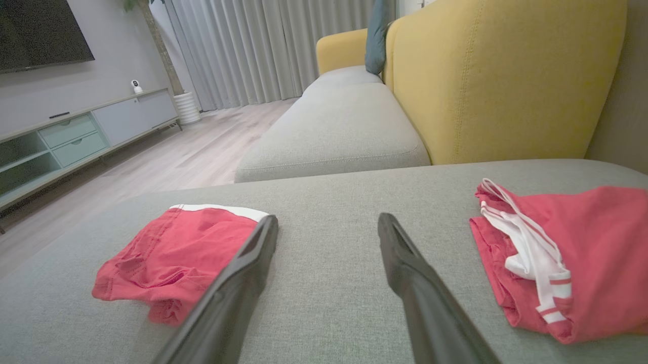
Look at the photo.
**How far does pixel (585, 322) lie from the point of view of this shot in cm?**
16.2 cm.

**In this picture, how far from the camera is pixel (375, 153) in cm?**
64.1 cm.

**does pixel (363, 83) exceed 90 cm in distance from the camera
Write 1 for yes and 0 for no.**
1

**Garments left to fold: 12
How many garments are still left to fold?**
There are 12 garments left to fold.

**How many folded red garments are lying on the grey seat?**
There are two folded red garments.

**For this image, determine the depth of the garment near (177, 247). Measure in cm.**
26.1 cm.

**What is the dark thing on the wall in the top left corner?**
A television

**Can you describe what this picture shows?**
A two-fingered gripper reaches over a grey and yellow sofa with folded red clothes on it, in a living room with a TV, a low cabinet and grey curtains.

